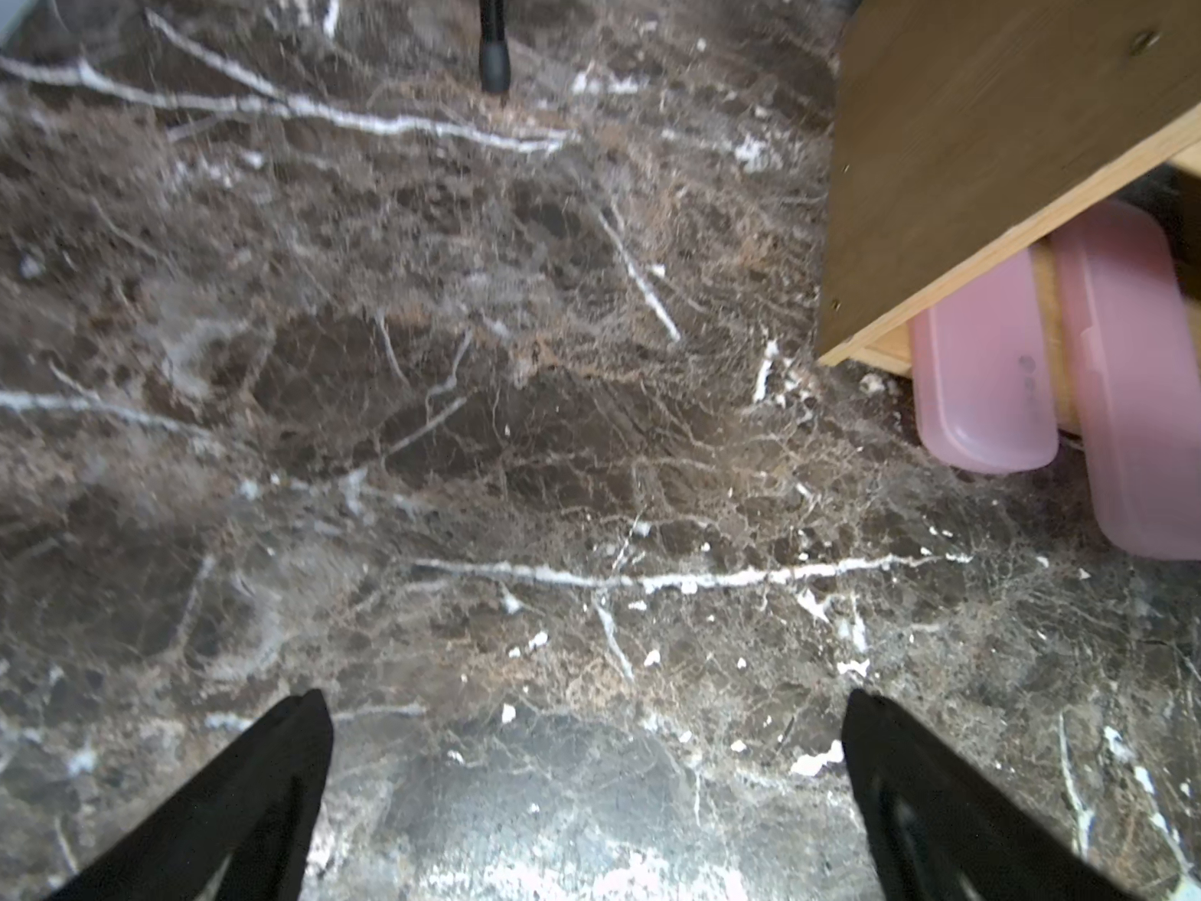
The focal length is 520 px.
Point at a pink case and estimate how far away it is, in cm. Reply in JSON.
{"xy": [978, 347], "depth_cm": 27.6}
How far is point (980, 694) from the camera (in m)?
0.270
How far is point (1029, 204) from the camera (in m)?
0.186
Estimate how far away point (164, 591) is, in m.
0.211
